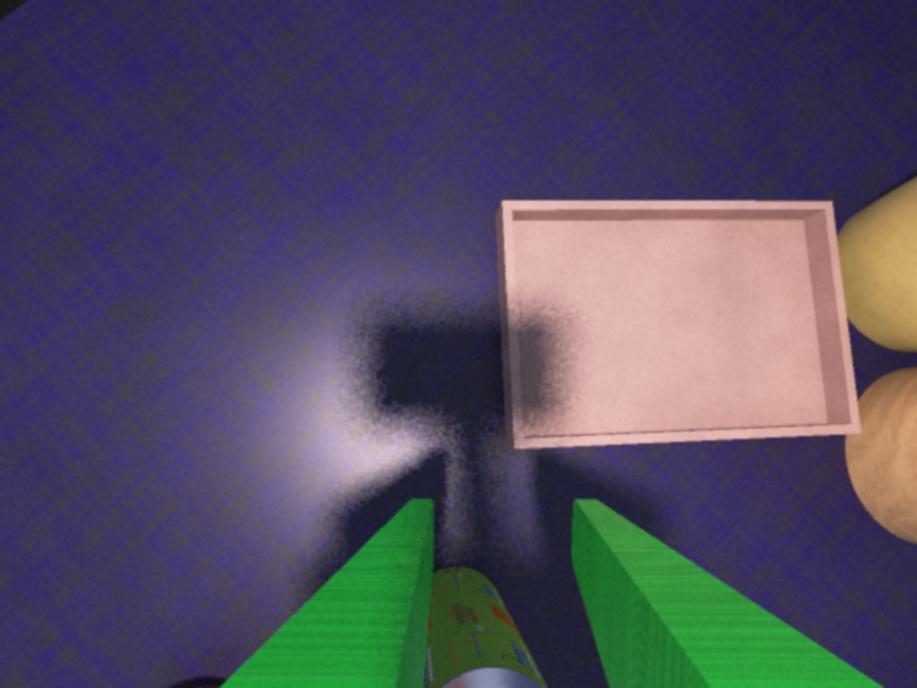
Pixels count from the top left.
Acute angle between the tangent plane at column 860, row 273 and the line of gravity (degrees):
6
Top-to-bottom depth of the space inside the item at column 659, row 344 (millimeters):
19
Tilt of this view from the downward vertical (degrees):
9
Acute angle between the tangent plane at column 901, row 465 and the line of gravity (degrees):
1
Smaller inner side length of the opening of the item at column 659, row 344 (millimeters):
131
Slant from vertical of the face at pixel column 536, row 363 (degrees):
90
